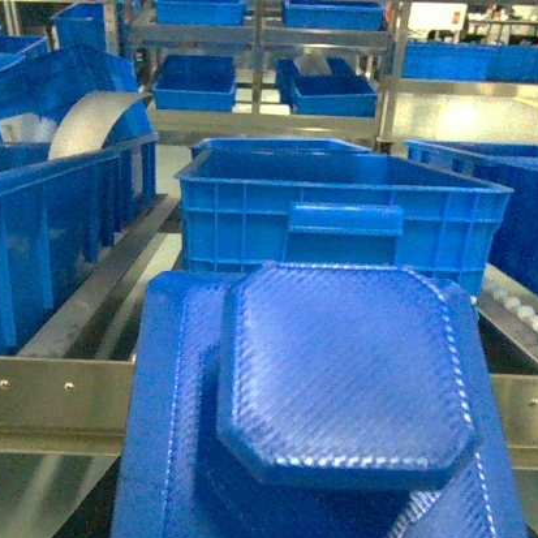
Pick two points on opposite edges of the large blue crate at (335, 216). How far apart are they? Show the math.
True size ≈ 30.8 cm
Edge pixels: (183, 203), (496, 230)
Apparent size = √((496 − 183)² + (230 − 203)²) = 314 px
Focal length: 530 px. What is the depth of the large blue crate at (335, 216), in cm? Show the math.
Distance from the camera = focal length × true size / apparent size = 530 × 30.8 / 314 = 52.0 cm
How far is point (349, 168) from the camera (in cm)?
87.0
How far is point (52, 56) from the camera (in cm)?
83.5
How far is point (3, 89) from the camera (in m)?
0.847
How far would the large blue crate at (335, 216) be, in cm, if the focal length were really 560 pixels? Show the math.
Distance from the camera = focal length × true size / apparent size = 560 × 30.8 / 314 = 54.9 cm
